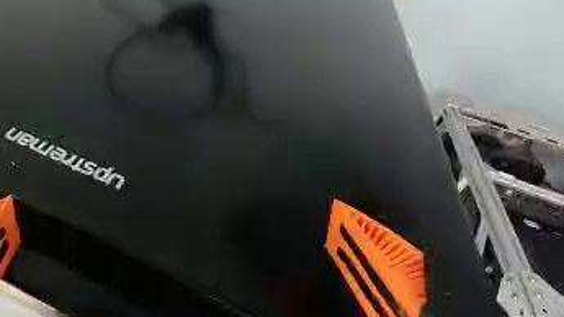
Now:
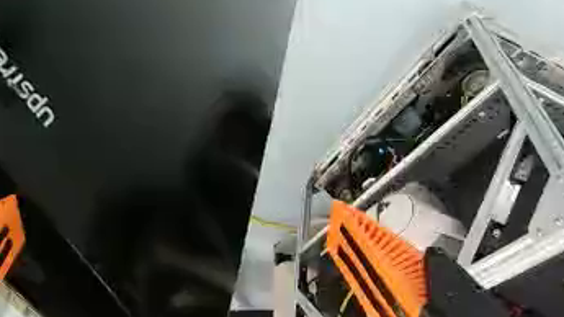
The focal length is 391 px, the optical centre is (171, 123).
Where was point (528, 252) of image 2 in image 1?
out of view
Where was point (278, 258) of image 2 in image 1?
out of view
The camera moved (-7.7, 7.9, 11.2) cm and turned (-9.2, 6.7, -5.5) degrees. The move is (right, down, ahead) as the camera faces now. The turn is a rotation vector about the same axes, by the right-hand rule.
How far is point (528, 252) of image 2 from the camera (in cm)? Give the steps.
Match in image 1: out of view, so can't triangulate
Estimated depth: about 37.8 cm
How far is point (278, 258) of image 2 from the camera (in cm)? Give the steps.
Match in image 1: out of view, so can't triangulate
Estimated depth: about 128.8 cm
